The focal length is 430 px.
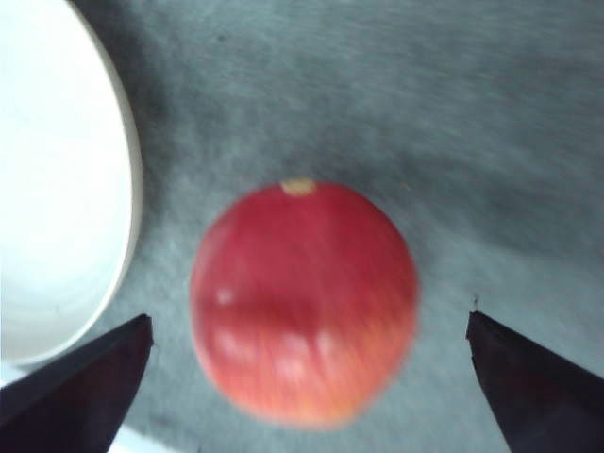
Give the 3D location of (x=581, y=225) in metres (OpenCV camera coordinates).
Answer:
(0.098, 0.000, 0.154)

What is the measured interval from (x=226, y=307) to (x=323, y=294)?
0.091 ft

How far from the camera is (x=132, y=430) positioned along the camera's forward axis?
0.782ft

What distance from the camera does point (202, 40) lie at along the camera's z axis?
0.182 metres

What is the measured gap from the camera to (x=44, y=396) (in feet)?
0.259

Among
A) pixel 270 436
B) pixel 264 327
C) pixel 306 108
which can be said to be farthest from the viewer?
pixel 270 436

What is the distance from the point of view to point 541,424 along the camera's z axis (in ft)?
0.281

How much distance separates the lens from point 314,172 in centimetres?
17.9

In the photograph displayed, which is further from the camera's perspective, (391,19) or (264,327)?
(391,19)

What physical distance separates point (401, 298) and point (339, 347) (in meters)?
0.023

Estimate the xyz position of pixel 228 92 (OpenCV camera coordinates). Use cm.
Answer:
(-3.5, -5.7, 18.3)

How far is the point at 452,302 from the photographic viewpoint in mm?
174

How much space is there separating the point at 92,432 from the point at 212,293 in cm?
4.4

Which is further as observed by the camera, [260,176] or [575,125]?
[260,176]

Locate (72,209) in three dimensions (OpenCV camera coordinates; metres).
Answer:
(-0.118, -0.008, 0.213)

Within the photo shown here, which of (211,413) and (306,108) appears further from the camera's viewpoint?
(211,413)

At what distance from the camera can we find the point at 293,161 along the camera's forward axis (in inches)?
7.10

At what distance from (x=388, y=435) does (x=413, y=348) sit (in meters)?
0.045

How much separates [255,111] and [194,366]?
0.130 meters

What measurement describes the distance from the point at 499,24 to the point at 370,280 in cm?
10.5

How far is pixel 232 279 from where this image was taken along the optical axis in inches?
4.67

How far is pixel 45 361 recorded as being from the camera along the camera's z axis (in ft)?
0.807

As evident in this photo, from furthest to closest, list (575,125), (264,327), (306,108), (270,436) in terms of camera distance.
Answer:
(270,436), (306,108), (575,125), (264,327)
